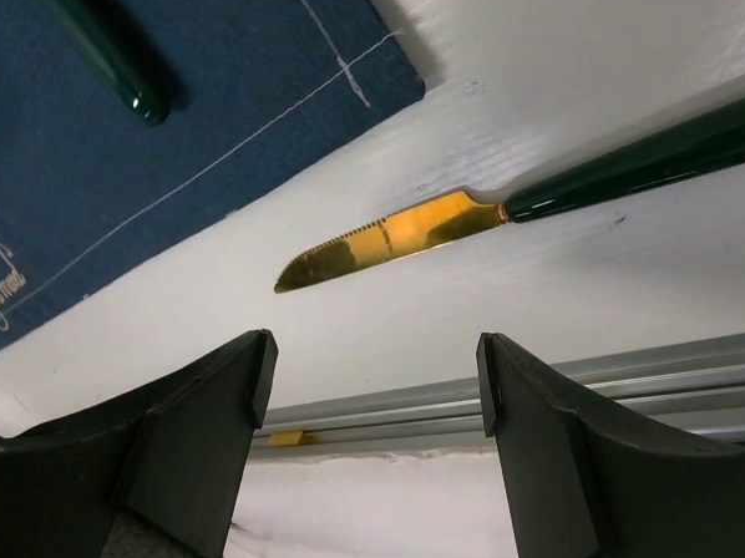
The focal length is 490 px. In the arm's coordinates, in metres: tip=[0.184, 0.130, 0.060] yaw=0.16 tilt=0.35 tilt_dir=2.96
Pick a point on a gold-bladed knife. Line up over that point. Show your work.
Gold-bladed knife: at (738, 133)
Where the gripper would land: (420, 249)
Gap right in the image ≈ 0.081 m
Gap up in the image ≈ 0.059 m
Image right, in the arm's axes = (cos(yaw), sin(yaw)) = (cos(0.16), sin(0.16)) = (0.987, 0.159)
Image up, in the arm's axes = (-sin(yaw), cos(yaw)) = (-0.159, 0.987)
Move = gap right · image right + gap up · image up = 0.081 · (0.987, 0.159) + 0.059 · (-0.159, 0.987) = (0.071, 0.071) m
New position = tip + move = (0.184, 0.130) + (0.071, 0.071) = (0.255, 0.201) m
Length of the move = √(0.071² + 0.071²) = 0.100 m
Lined up before moving (within 0.02 m)? 0.100 ≥ 0.02, so no
